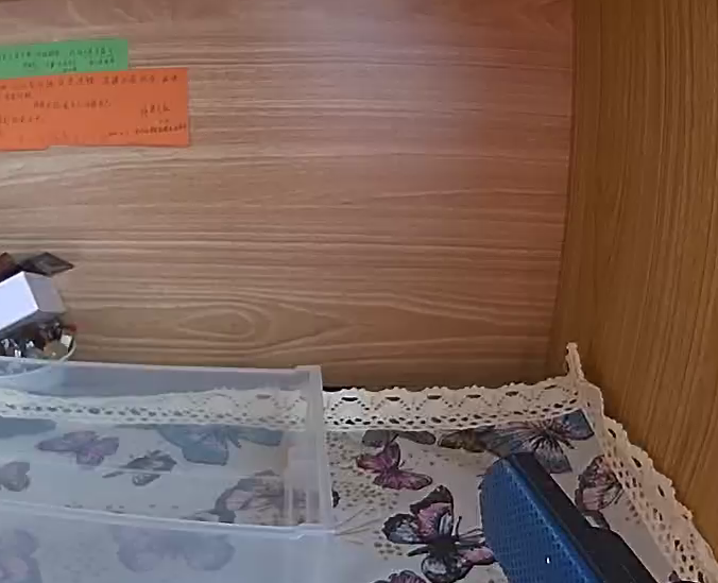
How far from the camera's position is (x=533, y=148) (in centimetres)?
52.2

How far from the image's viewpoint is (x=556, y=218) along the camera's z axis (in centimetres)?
54.2

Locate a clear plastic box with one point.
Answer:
(114, 486)

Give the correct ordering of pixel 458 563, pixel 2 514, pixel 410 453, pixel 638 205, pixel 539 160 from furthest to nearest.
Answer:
pixel 539 160 → pixel 410 453 → pixel 638 205 → pixel 458 563 → pixel 2 514

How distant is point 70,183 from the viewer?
19.47 inches

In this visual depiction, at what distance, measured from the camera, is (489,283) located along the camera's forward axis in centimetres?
55.5

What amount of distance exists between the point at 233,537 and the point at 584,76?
423mm

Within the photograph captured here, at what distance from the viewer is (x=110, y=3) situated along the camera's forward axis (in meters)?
0.451

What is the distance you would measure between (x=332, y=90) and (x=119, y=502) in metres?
0.337

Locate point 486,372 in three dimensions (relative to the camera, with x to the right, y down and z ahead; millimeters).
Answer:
(116, 71, 580)

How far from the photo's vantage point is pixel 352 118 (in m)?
0.503

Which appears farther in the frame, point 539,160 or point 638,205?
point 539,160

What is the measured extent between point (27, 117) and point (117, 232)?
0.405ft

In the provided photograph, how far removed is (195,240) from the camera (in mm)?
521

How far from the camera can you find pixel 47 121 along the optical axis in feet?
1.559

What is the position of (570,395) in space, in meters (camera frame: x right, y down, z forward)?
(0.167, 0.079, 0.488)

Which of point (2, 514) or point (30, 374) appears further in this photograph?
point (30, 374)

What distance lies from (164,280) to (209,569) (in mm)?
310
